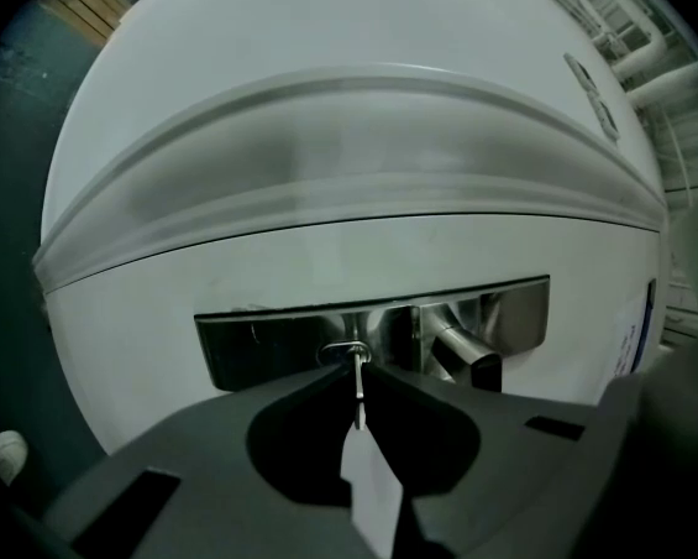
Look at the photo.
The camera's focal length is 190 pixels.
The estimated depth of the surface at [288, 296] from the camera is 5.1 inches.
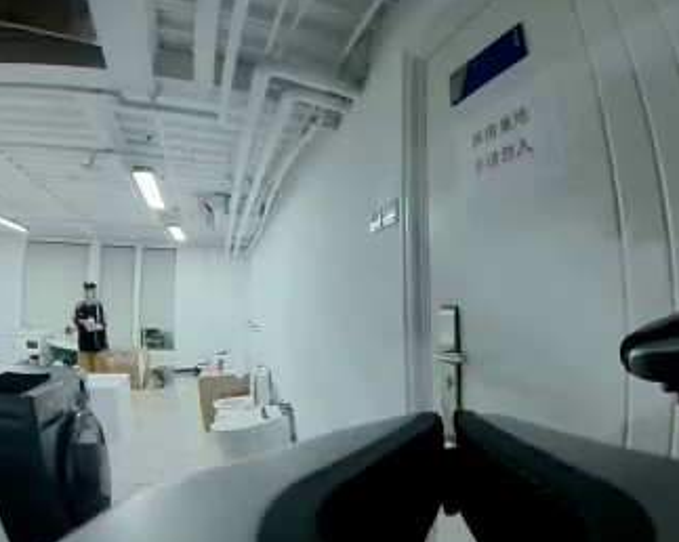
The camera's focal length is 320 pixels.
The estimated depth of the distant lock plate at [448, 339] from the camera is 31.0 inches.
